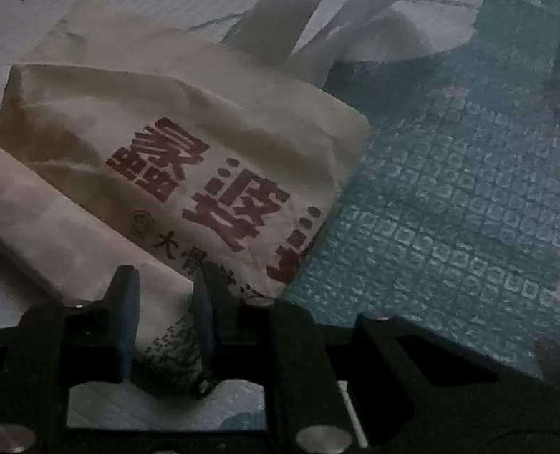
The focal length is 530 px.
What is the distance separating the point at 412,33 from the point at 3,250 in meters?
0.23

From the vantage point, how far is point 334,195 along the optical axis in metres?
0.19

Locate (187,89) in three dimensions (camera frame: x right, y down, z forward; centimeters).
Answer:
(-3.6, -5.4, 20.3)

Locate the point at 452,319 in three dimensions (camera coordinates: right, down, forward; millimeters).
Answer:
(60, 32, 176)

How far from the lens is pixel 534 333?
0.17 m

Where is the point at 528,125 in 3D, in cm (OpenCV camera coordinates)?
(11.8, -4.3, 22.8)

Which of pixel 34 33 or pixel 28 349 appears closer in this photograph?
pixel 28 349

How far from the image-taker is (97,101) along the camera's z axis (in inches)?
8.04

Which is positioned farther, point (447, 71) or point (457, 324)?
point (447, 71)

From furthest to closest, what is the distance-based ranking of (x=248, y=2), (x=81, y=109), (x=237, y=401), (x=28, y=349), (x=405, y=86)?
(x=248, y=2) > (x=405, y=86) > (x=81, y=109) > (x=237, y=401) > (x=28, y=349)

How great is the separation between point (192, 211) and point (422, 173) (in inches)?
3.72

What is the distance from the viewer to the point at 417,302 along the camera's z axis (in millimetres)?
179

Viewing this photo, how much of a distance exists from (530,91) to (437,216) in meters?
0.10

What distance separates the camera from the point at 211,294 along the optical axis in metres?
0.12

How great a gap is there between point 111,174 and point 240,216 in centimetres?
5.1

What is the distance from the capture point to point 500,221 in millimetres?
199

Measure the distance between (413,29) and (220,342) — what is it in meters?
0.23

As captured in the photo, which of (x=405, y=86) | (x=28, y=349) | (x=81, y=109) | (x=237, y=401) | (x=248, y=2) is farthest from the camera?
(x=248, y=2)

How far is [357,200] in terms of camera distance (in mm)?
204

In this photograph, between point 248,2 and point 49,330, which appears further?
point 248,2

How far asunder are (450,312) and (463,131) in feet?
0.29

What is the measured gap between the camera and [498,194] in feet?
0.68

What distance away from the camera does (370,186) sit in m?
0.21
